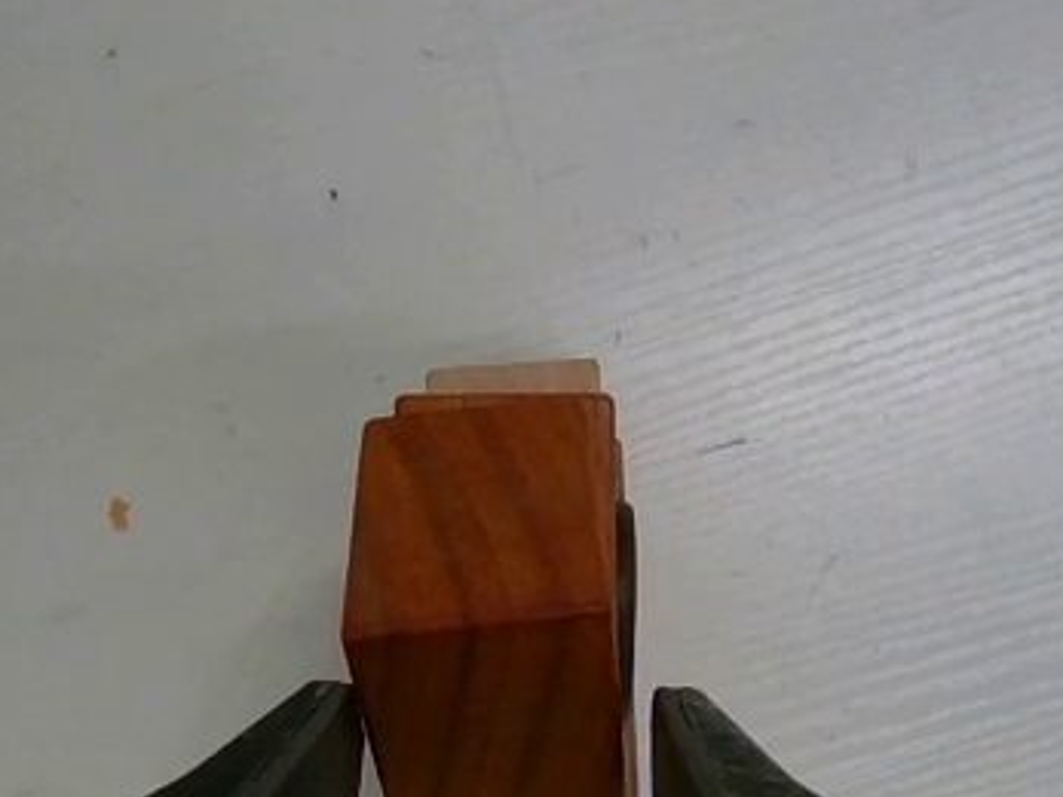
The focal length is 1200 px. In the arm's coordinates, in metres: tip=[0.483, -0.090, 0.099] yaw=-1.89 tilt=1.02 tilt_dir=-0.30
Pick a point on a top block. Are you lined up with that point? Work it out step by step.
Top block: at (485, 608)
Spot straight below the gripper: (498, 708)
Error right in the image ≈ 0.000 m
Error up in the image ≈ 0.010 m
Image right, in the arm's axes = (cos(yaw), sin(yaw)) = (cos(-1.89), sin(-1.89)) = (-0.314, -0.949)
Image up, in the arm's axes = (-sin(yaw), cos(yaw)) = (0.949, -0.314)
Move = error right × image right + error up × image up = 0.000 × (-0.314, -0.949) + 0.010 × (0.949, -0.314) = (0.009, -0.003) m
New position = tip + move = (0.483, -0.090) + (0.009, -0.003) = (0.492, -0.093) m
Distance to move = √(0.009² + (-0.003)²) = 0.009 m
Lined up (within 0.02 m)? 0.009 < 0.02, so yes
